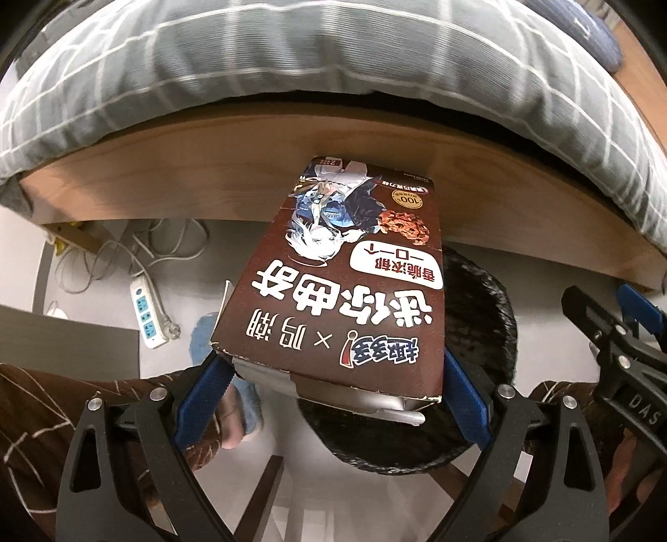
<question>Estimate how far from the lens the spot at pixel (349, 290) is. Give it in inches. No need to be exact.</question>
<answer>That's 4 in.</answer>
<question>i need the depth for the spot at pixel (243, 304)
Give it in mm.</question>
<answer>Roughly 96 mm from the viewpoint.</answer>
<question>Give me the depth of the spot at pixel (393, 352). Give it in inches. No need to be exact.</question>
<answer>3 in.</answer>
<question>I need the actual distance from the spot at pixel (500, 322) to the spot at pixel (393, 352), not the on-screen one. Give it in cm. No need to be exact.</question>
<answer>I get 28 cm.</answer>
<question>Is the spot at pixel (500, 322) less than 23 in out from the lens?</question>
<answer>Yes</answer>
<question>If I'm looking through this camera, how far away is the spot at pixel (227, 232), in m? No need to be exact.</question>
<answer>Its depth is about 0.55 m.</answer>
